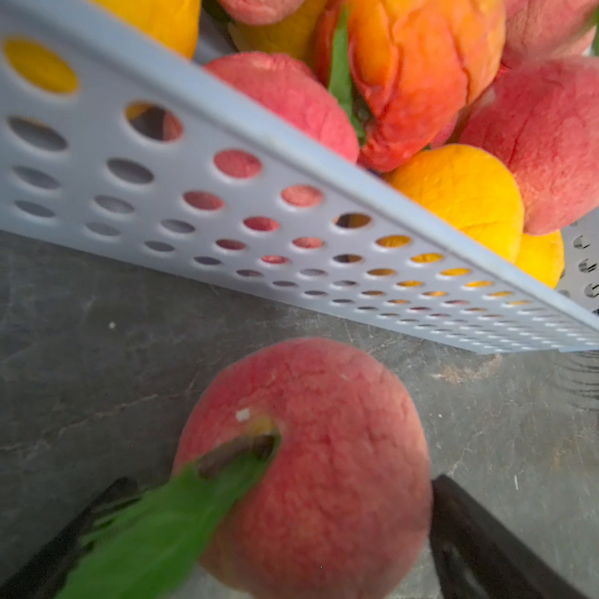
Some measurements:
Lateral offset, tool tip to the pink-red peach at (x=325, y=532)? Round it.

Right: 1 centimetre.

